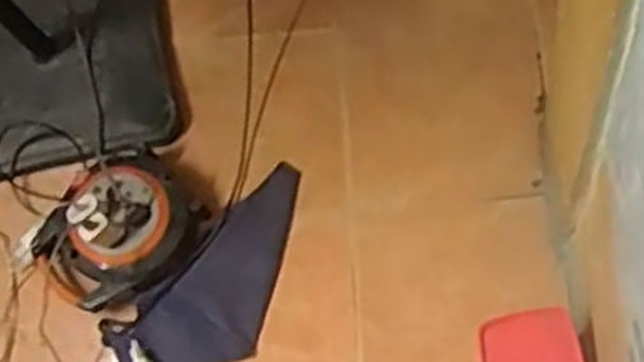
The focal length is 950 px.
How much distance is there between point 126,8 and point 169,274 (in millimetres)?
448

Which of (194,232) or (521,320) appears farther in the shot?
(194,232)

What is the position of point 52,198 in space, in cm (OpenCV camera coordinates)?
(-40.7, 2.7, 150.8)

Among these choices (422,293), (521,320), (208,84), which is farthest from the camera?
(208,84)

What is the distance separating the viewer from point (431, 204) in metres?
1.40

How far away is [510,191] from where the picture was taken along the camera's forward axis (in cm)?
137.9

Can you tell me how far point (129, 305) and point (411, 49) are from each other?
1.869 feet

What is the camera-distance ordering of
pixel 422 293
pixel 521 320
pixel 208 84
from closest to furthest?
pixel 521 320, pixel 422 293, pixel 208 84

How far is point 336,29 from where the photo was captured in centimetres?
152.7

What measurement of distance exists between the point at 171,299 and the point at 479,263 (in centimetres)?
44.4

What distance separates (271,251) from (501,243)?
334 mm

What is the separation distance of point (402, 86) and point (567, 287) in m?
0.41

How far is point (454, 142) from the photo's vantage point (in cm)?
141.9

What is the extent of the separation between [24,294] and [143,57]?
40.2 centimetres

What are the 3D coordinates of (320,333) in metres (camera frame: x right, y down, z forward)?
(-0.002, 0.216, 1.346)

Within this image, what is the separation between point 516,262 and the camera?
4.387 feet

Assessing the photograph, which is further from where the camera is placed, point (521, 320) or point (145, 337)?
point (145, 337)

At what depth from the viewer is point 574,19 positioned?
1.07m

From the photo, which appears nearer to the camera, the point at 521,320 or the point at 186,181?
the point at 521,320

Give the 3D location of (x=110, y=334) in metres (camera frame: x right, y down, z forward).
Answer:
(-0.298, 0.220, 1.394)

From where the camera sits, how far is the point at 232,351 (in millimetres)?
1365

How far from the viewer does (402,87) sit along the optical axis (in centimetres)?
147.0

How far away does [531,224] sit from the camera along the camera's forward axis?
4.440 feet
